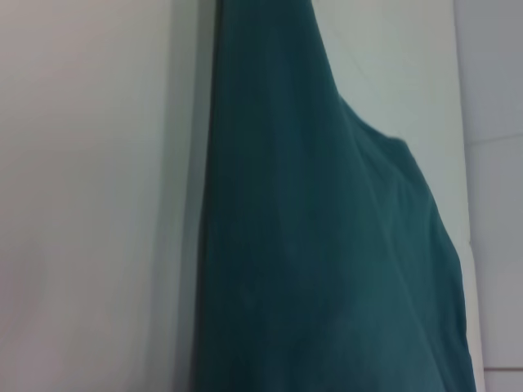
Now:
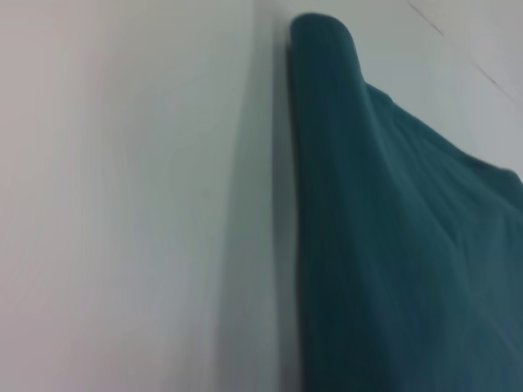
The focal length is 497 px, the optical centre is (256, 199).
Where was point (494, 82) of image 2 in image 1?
[364, 70]
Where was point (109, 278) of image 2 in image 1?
out of view
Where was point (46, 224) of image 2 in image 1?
out of view
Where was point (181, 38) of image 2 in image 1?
out of view
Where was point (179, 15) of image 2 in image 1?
out of view
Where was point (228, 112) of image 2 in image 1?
out of view
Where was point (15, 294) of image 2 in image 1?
out of view
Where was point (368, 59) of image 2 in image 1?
out of view
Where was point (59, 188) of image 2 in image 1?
out of view
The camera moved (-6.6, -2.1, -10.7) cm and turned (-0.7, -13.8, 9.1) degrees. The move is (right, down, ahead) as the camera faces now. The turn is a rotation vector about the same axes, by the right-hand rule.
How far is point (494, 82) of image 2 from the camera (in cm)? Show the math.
Same point in image 1: (364, 70)
Lens distortion: small
Corrected for the turn = (364, 70) rotated by (0.7, 13.8, -9.1) degrees = (474, 26)
Parallax in y = 26 - 82 = -56 px
Pixels from centre = 26 - 199 = -173 px
Depth = (focal length * move down - pixels from centre * move ahead) / parallax = (497 * (-2.1) - (-173) * (-10.7)) / (-56) = (-1043.7 - 1851.1) / (-56) = -2894.8 / (-56) = 51.7 cm
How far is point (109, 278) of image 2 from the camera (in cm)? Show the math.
Same point in image 1: out of view, so can't triangulate
Depth by eye ≈ 18.0 cm
